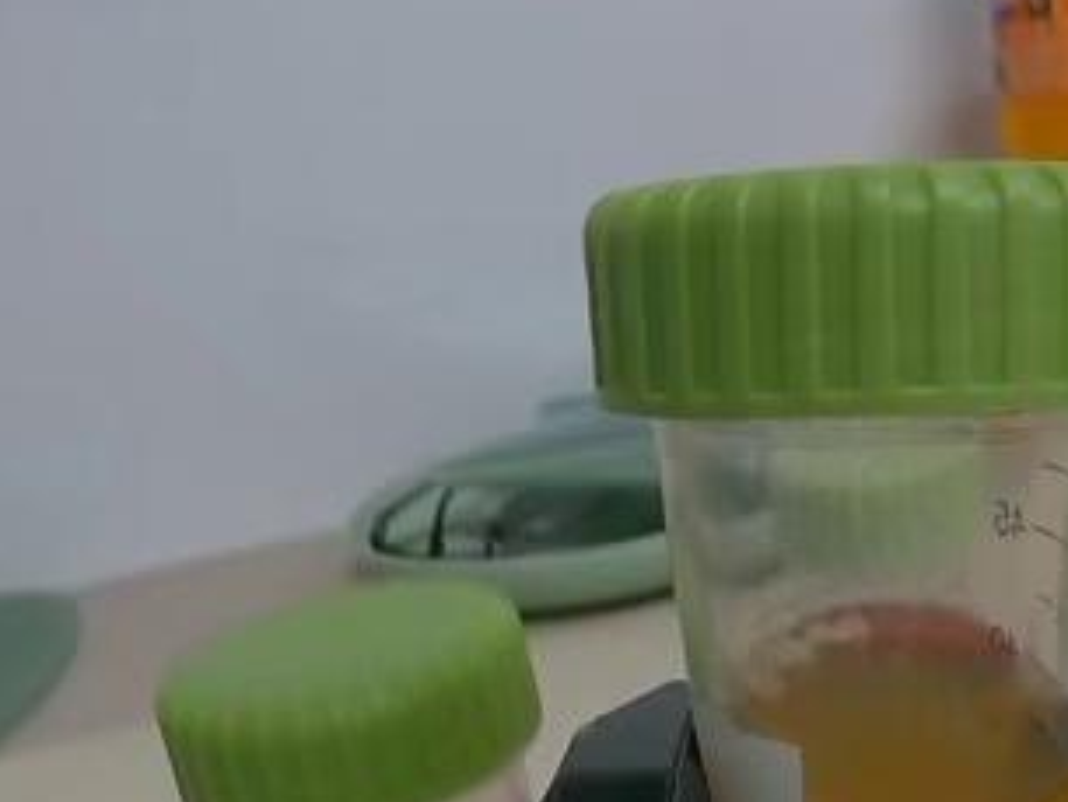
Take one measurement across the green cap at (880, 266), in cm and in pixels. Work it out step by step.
Actual size ≈ 1.2 cm
Edges: (879, 167), (883, 412)
Apparent size = √((883 − 879)² + (412 − 167)²) = 245 px
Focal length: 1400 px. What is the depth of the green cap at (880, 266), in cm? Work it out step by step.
Depth = focal length × actual size / apparent size = 1400 × 1.2 / 245 = 6.9 cm
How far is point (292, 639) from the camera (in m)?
0.139
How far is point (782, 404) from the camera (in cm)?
7.3
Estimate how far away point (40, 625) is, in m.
0.554
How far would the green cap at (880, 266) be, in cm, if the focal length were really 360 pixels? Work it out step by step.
Depth = focal length × actual size / apparent size = 360 × 1.2 / 245 = 1.8 cm
